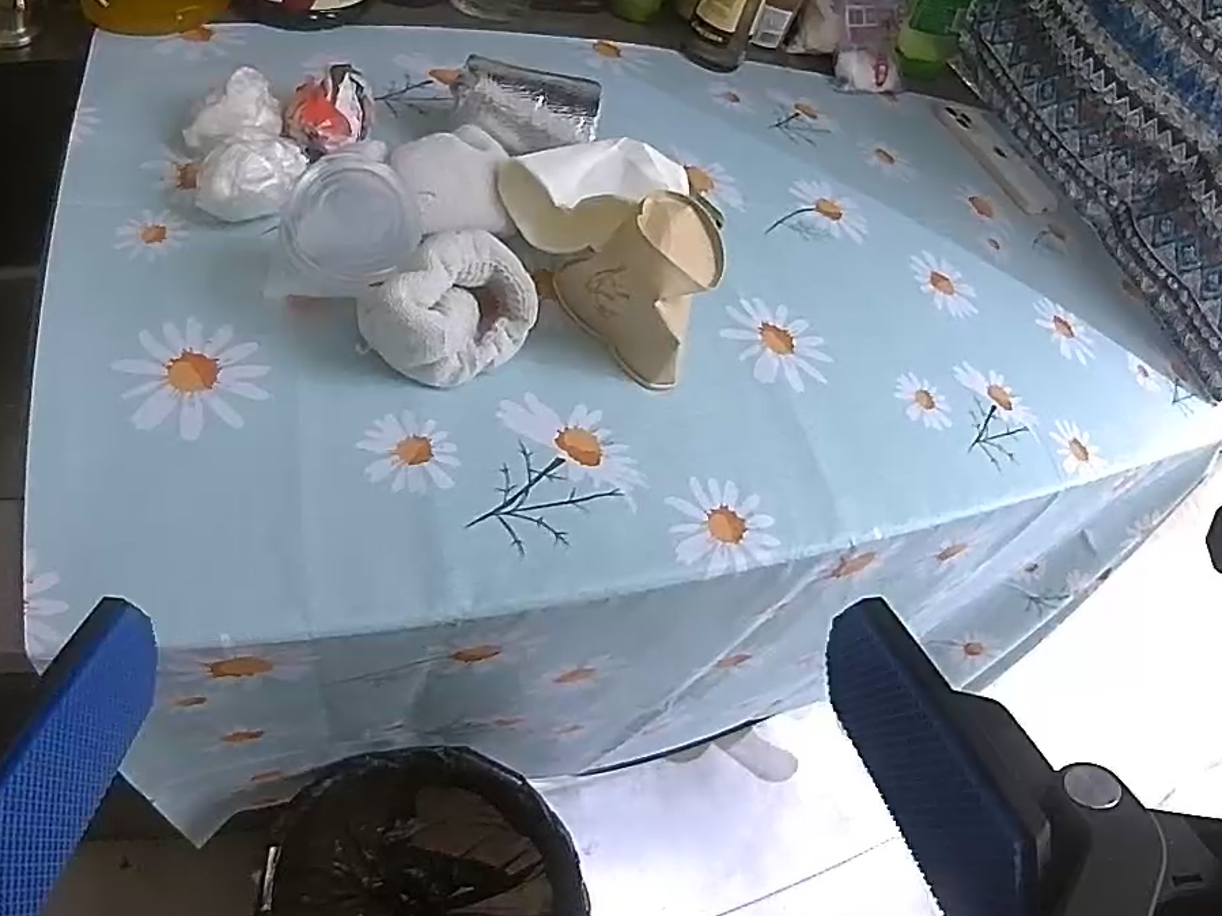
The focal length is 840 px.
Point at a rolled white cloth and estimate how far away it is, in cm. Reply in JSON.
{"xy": [445, 311], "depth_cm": 35.1}
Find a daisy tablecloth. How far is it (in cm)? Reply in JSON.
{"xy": [630, 499], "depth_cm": 36.5}
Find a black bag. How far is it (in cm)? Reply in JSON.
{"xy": [419, 908], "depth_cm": 61.8}
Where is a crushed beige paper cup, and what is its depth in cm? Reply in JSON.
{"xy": [643, 282], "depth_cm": 35.7}
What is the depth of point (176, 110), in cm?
45.7
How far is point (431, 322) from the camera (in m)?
0.33
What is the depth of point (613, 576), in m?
0.34
